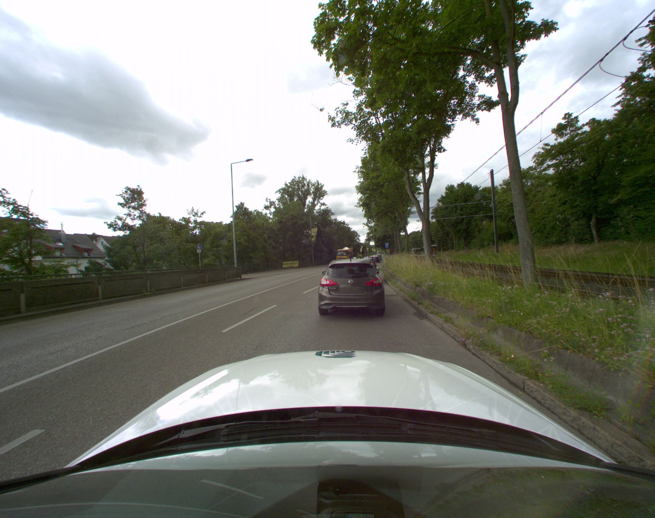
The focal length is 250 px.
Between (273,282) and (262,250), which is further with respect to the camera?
(262,250)

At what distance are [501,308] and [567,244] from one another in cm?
2441

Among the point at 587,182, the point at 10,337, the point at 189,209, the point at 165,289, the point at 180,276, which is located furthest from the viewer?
the point at 189,209

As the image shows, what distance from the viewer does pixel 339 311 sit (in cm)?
622

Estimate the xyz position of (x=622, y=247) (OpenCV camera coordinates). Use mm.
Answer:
(17704, -609, 14965)

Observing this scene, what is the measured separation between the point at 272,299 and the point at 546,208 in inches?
1070

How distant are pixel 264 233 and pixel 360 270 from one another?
106 ft

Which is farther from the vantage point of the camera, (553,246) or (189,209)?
(189,209)

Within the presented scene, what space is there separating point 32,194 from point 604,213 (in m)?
36.2

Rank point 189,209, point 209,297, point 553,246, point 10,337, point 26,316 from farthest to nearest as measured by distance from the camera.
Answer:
point 189,209 → point 553,246 → point 209,297 → point 26,316 → point 10,337

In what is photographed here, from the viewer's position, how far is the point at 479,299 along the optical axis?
184 inches

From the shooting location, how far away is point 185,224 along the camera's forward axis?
2958cm

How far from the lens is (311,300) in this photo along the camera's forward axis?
912 cm

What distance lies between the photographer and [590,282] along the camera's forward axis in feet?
33.1

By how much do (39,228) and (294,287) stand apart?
569 inches

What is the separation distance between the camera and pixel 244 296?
33.5 ft

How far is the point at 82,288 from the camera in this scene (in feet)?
28.2

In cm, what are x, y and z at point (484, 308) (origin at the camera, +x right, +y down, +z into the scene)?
(289, 95, 464)

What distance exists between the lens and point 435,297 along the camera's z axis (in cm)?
682

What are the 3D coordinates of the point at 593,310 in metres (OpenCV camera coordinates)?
(3.14, 0.63, 2.94)

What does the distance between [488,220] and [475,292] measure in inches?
1577

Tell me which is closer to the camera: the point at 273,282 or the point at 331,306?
the point at 331,306

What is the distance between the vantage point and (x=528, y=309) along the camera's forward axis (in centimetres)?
359
